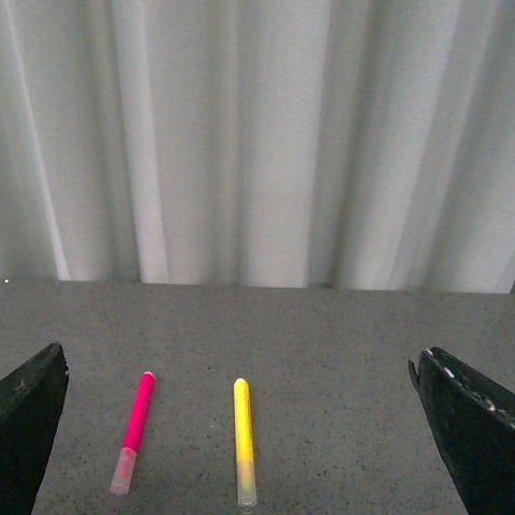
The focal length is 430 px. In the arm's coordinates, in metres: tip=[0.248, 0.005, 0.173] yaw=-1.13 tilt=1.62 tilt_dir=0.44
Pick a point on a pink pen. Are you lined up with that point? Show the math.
Pink pen: pixel (132, 426)
Going straight down, the gripper lands: below the picture
Gap right in the picture ≈ -0.081 m
Gap up in the picture ≈ 0.216 m
Picture right, in the arm's axes = (cos(yaw), sin(yaw)) = (cos(-1.13), sin(-1.13)) = (0.427, -0.904)
Picture up, in the arm's axes = (-sin(yaw), cos(yaw)) = (0.904, 0.427)
Move = gap right × picture right + gap up × picture up = -0.081 × (0.427, -0.904) + 0.216 × (0.904, 0.427) = (0.161, 0.165) m
New position = tip + move = (0.248, 0.005) + (0.161, 0.165) = (0.409, 0.170) m
Distance to move = √(0.161² + 0.165²) = 0.231 m
Lined up (within 0.02 m)? 0.231 ≥ 0.02, so no
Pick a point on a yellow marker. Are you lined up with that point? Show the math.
Yellow marker: pixel (243, 435)
Going straight down, the gripper lands: below the picture
Gap right in the picture ≈ 0.025 m
Gap up in the picture ≈ 0.205 m
Picture right, in the arm's axes = (cos(yaw), sin(yaw)) = (cos(-1.13), sin(-1.13)) = (0.427, -0.904)
Picture up, in the arm's axes = (-sin(yaw), cos(yaw)) = (0.904, 0.427)
Move = gap right × picture right + gap up × picture up = 0.025 × (0.427, -0.904) + 0.205 × (0.904, 0.427) = (0.196, 0.065) m
New position = tip + move = (0.248, 0.005) + (0.196, 0.065) = (0.444, 0.070) m
Distance to move = √(0.196² + 0.065²) = 0.206 m
Lined up (within 0.02 m)? 0.206 ≥ 0.02, so no
